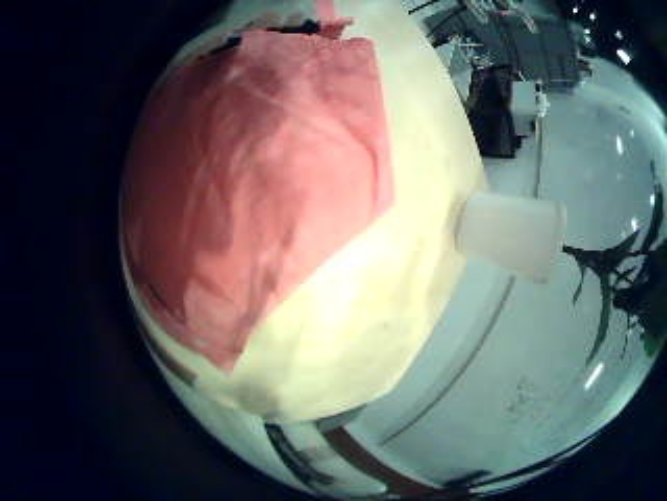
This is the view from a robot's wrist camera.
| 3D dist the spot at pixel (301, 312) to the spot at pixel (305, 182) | 13.2 cm |
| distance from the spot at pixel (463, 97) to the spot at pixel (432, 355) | 167.0 cm |
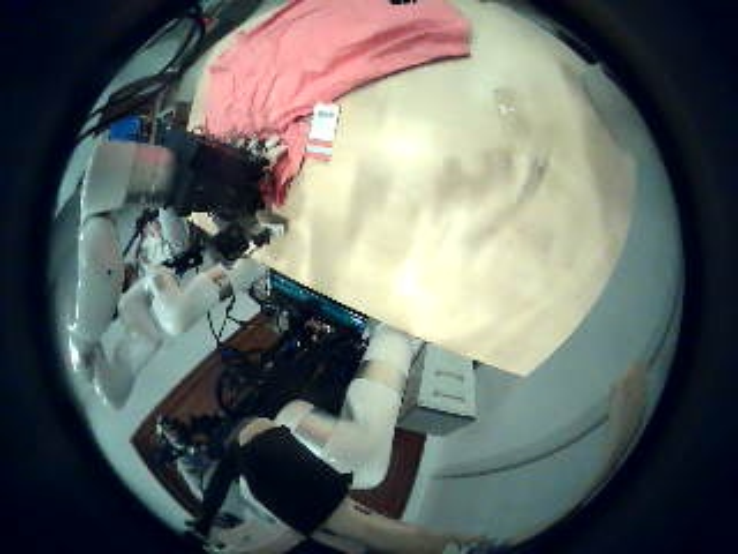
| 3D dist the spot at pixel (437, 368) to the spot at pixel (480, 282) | 103.5 cm |
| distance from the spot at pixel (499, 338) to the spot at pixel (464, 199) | 26.1 cm |
